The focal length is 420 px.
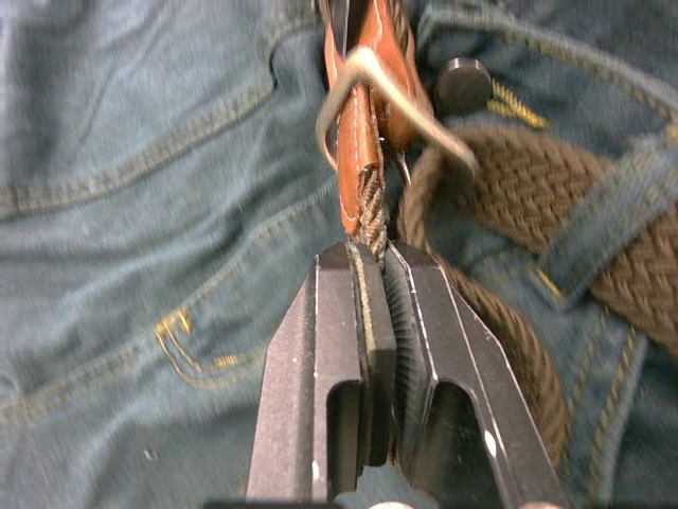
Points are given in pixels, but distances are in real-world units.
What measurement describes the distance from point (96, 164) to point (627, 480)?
240 mm

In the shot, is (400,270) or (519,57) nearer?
(400,270)

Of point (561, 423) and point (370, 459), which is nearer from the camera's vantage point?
point (370, 459)

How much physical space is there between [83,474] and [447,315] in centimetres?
18.6

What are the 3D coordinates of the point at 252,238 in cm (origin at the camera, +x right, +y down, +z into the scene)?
(-3.2, -0.6, 15.9)

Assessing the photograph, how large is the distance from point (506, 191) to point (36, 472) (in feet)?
0.73

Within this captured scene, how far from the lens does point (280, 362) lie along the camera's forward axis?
0.206ft

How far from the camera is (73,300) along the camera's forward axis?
0.19m

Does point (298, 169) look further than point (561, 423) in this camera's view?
Yes

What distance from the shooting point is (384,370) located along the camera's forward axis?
2.53 inches

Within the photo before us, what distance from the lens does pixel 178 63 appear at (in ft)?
0.66

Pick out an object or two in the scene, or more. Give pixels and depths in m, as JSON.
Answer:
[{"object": "buckle", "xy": [367, 80], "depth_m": 0.096}]

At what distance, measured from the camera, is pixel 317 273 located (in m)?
0.07

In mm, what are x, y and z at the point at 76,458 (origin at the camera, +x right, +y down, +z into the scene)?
(-112, 89, 178)

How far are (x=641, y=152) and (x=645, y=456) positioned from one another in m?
0.07

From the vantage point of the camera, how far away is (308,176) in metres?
0.16

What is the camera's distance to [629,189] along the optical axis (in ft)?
0.30

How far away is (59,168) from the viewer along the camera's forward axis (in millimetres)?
209
